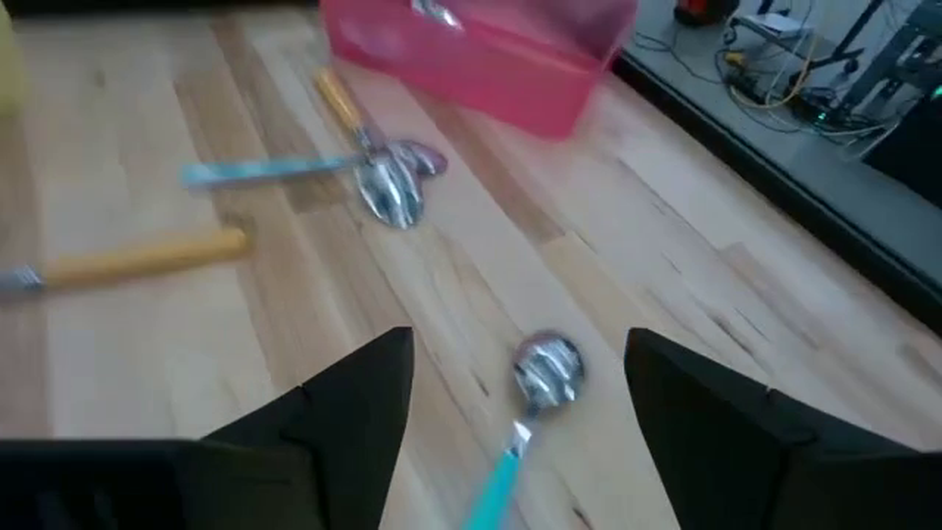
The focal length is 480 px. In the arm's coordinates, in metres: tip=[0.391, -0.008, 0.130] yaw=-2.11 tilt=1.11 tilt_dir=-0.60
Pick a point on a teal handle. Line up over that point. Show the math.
Teal handle: at (492, 505)
Where the gripper would land: (462, 517)
Gap right in the image ≈ 0.013 m
Gap up in the image ≈ 0.005 m
Image right, in the arm's axes = (cos(yaw), sin(yaw)) = (cos(-2.11), sin(-2.11)) = (-0.513, -0.858)
Image up, in the arm's axes = (-sin(yaw), cos(yaw)) = (0.858, -0.513)
Move = gap right × image right + gap up × image up = 0.013 × (-0.513, -0.858) + 0.005 × (0.858, -0.513) = (-0.002, -0.014) m
Goal = tip + move = (0.391, -0.008) + (-0.002, -0.014) = (0.389, -0.022) m
Distance to move = √((-0.002)² + (-0.014)²) = 0.014 m
Lined up already (within 0.02 m)? 0.014 < 0.02, so yes
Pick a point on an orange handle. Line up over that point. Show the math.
Orange handle: at (178, 255)
Where the gripper would land: (462, 517)
Gap right in the image ≈ -0.163 m
Gap up in the image ≈ 0.121 m
Image right, in the arm's axes = (cos(yaw), sin(yaw)) = (cos(-2.11), sin(-2.11)) = (-0.513, -0.858)
Image up, in the arm's axes = (-sin(yaw), cos(yaw)) = (0.858, -0.513)
Move = gap right × image right + gap up × image up = -0.163 × (-0.513, -0.858) + 0.121 × (0.858, -0.513) = (0.187, 0.078) m
Goal = tip + move = (0.391, -0.008) + (0.187, 0.078) = (0.578, 0.070) m
Distance to move = √(0.187² + 0.078²) = 0.203 m
Lined up already (within 0.02 m)? 0.203 ≥ 0.02, so no
